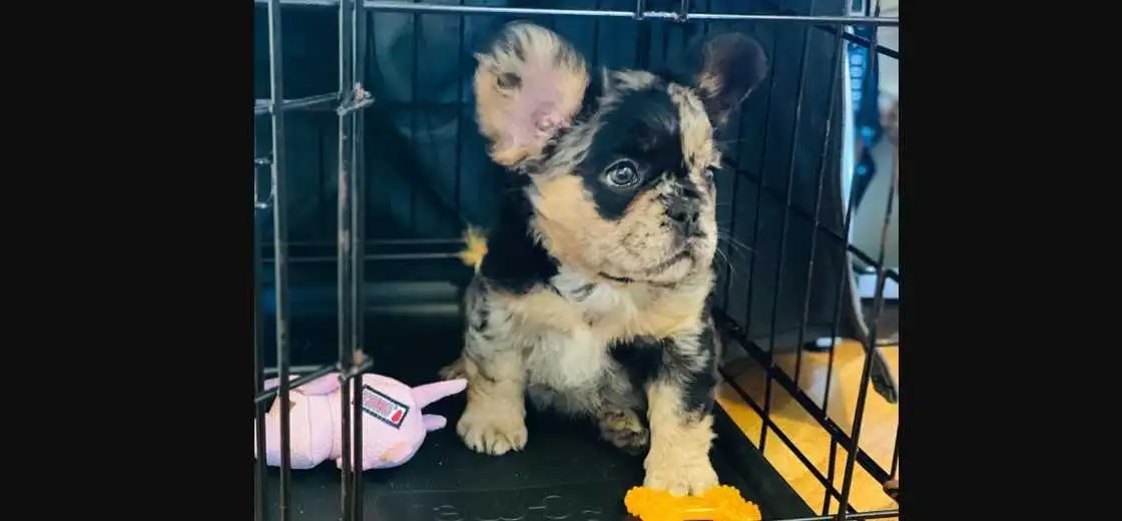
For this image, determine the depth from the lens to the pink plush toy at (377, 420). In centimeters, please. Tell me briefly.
111.0cm from the camera.
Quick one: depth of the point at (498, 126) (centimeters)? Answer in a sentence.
I'd say 108.1cm.
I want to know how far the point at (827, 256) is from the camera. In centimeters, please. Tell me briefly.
132.7cm or so.
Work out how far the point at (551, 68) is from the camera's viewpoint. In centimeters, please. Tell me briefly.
105.0cm or so.
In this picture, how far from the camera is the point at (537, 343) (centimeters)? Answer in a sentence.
The camera is 114.5cm from the point at (537, 343).
